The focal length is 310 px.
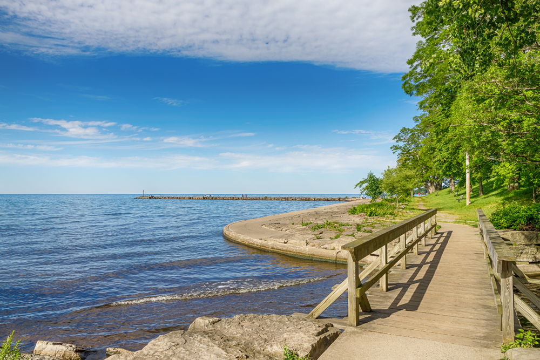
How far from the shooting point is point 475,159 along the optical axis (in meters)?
20.0

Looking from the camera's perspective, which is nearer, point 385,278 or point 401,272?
point 385,278

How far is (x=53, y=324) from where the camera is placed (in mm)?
7648

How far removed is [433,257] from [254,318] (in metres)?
7.17

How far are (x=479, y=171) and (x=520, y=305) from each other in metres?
27.1

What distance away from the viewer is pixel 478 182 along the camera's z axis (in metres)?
40.6

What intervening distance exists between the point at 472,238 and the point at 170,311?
39.1 ft

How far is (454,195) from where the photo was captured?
131ft

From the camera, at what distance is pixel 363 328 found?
14.3 feet

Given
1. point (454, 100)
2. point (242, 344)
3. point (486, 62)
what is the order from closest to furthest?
point (242, 344) < point (486, 62) < point (454, 100)

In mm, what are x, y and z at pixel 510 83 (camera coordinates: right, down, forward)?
(9706, -3900, 12570)

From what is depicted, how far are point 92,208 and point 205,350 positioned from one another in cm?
7075

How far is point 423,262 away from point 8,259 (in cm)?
1884

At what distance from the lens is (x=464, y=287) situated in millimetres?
6500

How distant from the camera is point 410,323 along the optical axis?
464cm

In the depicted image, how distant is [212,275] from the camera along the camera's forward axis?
1216 centimetres

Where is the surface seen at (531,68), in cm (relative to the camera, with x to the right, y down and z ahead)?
(1014, -433, 1208)

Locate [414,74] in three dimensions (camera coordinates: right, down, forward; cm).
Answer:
(1332, -967, 2862)

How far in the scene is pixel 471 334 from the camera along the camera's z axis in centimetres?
421

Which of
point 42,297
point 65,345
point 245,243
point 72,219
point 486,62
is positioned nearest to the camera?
point 65,345

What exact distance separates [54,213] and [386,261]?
56.3 m

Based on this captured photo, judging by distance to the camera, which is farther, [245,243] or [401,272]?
[245,243]

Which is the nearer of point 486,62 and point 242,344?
point 242,344
